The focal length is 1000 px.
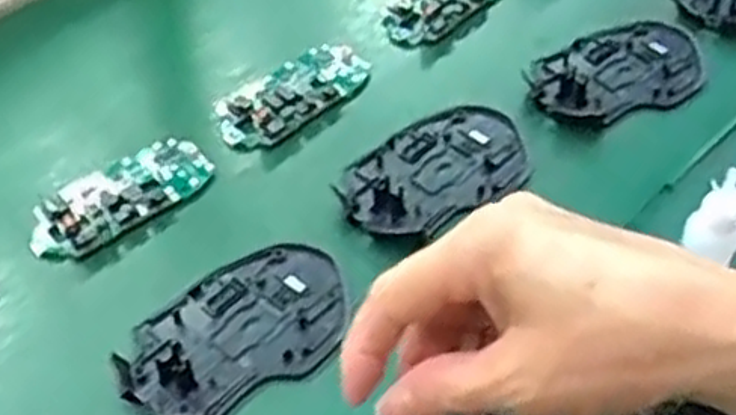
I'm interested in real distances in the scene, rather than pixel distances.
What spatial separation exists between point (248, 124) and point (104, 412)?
191mm

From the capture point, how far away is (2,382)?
44.5 cm

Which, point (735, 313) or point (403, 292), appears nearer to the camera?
point (735, 313)

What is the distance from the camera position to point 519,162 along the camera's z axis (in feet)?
1.765

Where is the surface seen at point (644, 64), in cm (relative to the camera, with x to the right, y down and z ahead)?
(16.4, -8.5, 59.0)

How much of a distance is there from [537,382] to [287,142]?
298mm

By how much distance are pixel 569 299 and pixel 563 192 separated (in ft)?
0.807

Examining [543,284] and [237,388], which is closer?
[543,284]

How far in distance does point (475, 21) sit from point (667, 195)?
19.2 centimetres

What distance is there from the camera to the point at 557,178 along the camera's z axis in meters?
0.528

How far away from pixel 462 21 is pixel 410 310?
34.8 cm

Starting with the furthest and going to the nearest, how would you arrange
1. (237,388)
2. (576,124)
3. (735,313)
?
(576,124) → (237,388) → (735,313)

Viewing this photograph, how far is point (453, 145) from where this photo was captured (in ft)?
1.798

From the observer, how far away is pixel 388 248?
0.490 m

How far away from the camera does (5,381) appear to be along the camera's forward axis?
1.460 ft

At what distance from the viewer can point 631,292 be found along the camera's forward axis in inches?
11.17

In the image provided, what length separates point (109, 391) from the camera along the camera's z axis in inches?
17.05

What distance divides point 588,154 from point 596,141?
13mm

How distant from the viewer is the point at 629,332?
0.282 metres

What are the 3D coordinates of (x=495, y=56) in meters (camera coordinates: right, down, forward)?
(0.078, -0.092, 0.608)

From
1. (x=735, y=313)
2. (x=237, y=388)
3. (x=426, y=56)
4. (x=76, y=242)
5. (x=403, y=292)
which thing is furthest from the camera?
(x=426, y=56)

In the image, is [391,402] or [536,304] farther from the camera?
[391,402]

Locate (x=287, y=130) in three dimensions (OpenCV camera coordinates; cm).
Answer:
(-4.5, -4.3, 55.7)
